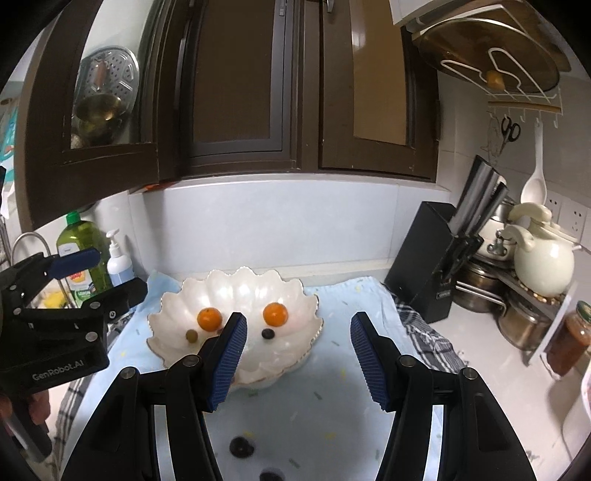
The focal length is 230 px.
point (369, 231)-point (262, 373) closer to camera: point (262, 373)
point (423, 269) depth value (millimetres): 389
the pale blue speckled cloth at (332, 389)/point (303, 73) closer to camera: pale blue speckled cloth at (332, 389)
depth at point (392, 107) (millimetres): 458
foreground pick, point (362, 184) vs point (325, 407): point (325, 407)
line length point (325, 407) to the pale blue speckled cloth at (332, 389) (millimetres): 33
